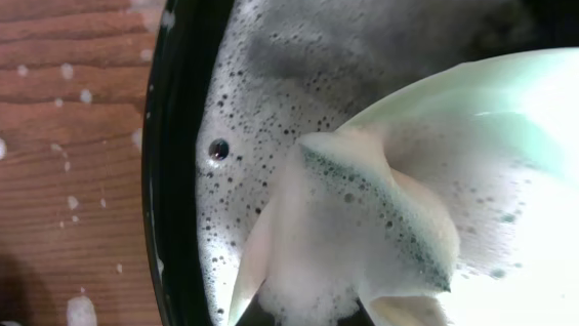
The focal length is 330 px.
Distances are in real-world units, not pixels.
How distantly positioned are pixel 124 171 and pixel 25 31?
0.073 meters

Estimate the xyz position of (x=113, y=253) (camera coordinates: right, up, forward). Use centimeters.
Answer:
(-7.4, -3.8, 14.2)

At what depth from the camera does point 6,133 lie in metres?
0.148

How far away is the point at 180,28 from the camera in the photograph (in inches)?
4.63

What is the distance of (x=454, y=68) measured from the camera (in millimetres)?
102

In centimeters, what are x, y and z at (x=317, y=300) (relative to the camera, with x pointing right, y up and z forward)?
(0.6, -3.0, 7.2)

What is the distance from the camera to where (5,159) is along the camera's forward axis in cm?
14.9

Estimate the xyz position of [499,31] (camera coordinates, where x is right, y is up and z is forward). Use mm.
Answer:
(69, 44, 106)

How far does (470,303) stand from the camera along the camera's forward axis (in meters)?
0.113

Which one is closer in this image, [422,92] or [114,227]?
[422,92]

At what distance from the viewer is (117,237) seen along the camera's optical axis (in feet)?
0.461

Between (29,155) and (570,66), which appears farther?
(29,155)

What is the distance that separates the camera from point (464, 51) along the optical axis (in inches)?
4.27

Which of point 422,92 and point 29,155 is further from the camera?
point 29,155

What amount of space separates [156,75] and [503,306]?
0.147 meters

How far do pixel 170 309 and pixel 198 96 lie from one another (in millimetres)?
80

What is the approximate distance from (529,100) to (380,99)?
46mm

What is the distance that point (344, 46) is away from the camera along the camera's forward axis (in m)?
0.116

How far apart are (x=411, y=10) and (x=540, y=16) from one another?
4.1cm

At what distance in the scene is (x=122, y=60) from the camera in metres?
0.134

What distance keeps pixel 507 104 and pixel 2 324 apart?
0.226 meters
